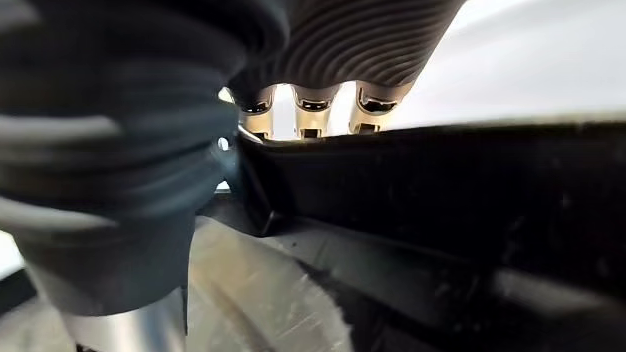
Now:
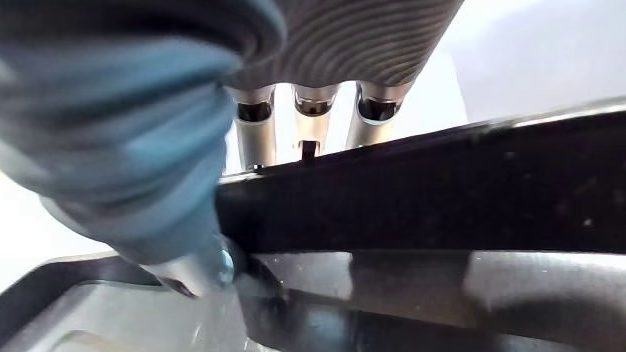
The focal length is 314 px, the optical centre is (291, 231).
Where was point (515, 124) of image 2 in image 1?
moved
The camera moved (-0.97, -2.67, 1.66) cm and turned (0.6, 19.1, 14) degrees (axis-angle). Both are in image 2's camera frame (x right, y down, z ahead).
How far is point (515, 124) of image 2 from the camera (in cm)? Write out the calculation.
Match in image 1: it moved, so can't triangulate
Depth by eye ≈ 7.3 cm
